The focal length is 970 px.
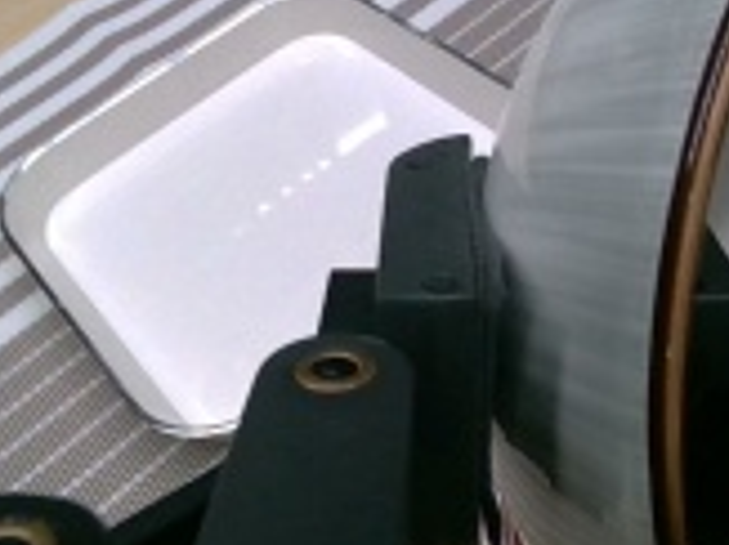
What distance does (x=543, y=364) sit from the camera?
8.1cm

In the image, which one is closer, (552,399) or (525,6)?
(552,399)

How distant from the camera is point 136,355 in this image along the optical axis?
0.31 m

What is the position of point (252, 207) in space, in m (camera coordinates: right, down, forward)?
(-0.037, -0.022, 0.332)

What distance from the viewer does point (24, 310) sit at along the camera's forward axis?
1.086ft

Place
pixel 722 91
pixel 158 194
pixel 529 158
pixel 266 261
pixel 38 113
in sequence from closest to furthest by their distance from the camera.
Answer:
1. pixel 722 91
2. pixel 529 158
3. pixel 266 261
4. pixel 158 194
5. pixel 38 113

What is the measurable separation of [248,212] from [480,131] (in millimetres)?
83

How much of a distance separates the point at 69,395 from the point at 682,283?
0.866ft

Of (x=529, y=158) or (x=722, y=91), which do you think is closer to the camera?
(x=722, y=91)

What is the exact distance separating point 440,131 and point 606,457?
265mm

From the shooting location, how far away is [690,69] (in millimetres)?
68

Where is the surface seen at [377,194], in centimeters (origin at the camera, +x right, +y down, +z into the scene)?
(0.5, -2.6, 32.1)

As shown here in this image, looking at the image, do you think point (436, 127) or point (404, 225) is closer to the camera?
point (404, 225)

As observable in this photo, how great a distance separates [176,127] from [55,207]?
0.169ft

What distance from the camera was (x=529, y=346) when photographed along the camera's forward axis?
0.08 meters

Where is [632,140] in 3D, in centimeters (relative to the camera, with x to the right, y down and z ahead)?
(2.1, -1.0, 7.2)

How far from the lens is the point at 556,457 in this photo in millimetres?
80

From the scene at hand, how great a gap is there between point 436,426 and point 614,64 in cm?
3.3

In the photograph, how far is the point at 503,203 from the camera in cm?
9.2

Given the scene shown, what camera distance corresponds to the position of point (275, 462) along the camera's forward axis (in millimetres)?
65

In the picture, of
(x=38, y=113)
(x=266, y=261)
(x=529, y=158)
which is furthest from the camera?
(x=38, y=113)

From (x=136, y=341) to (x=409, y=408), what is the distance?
0.25m

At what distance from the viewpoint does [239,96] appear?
36.9 cm
